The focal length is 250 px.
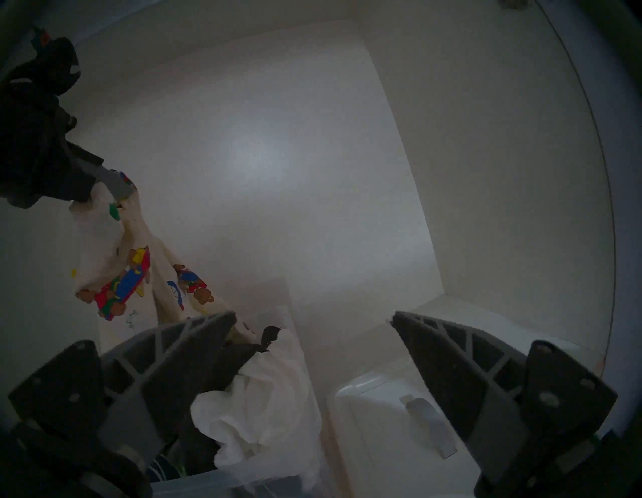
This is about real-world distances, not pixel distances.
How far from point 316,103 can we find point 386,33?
27.1cm

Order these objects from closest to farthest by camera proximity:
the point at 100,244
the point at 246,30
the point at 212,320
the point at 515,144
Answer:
the point at 212,320, the point at 100,244, the point at 515,144, the point at 246,30

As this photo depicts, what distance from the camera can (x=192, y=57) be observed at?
58.5cm

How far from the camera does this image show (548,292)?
42.5 centimetres

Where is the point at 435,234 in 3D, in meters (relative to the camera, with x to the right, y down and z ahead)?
(0.367, -0.035, 0.738)

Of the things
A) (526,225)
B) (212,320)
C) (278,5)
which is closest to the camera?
(212,320)

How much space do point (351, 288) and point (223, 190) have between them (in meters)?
0.46

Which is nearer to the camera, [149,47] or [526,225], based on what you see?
[526,225]

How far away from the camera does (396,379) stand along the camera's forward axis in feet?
1.64

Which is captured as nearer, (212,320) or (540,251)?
(212,320)

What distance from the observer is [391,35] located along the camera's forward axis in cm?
56.0

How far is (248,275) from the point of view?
0.67 metres

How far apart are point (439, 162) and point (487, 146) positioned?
156mm

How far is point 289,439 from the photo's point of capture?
0.672 ft

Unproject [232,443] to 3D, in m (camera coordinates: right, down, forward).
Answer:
(-0.077, 0.179, 0.195)

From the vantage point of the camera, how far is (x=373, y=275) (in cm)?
74.2

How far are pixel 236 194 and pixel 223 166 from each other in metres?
0.08

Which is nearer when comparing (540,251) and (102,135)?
(540,251)

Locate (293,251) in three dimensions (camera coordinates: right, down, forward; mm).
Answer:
(-67, 15, 689)

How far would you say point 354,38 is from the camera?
66.6 centimetres

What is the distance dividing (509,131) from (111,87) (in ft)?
3.21

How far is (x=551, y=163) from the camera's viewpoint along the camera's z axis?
34.1 centimetres

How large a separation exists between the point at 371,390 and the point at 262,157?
628mm
